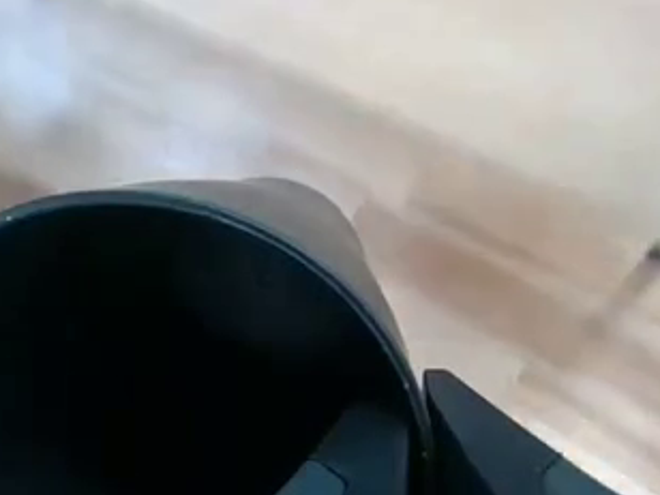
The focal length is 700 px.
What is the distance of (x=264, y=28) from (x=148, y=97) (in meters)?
0.084

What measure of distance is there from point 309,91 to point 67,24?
0.168 m

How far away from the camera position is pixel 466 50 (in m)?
0.375

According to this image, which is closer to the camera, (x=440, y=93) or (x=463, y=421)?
(x=463, y=421)

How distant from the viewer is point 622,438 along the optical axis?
0.353m

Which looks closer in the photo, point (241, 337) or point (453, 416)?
point (453, 416)

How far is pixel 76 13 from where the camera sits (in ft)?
1.465

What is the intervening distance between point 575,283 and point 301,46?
20.1cm

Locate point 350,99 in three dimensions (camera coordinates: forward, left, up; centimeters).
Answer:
(39.4, -1.2, 8.2)

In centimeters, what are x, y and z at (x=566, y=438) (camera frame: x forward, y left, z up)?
(36.1, -12.7, -10.2)

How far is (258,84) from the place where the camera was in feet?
1.348

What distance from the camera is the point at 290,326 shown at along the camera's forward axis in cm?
15.8

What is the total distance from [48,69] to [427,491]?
436 millimetres

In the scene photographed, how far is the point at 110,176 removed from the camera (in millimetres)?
441

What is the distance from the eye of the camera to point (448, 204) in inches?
14.91

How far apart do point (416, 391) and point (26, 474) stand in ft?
0.261

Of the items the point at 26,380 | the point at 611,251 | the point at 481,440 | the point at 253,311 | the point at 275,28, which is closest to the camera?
the point at 481,440

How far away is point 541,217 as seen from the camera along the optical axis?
36.4 centimetres

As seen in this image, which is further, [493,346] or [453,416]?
[493,346]

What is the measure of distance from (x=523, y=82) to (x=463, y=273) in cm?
10.5

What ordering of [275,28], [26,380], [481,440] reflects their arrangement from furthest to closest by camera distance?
[275,28] → [26,380] → [481,440]

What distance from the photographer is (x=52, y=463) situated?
13.2cm

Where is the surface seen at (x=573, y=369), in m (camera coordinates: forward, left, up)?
(0.360, -0.129, -0.065)
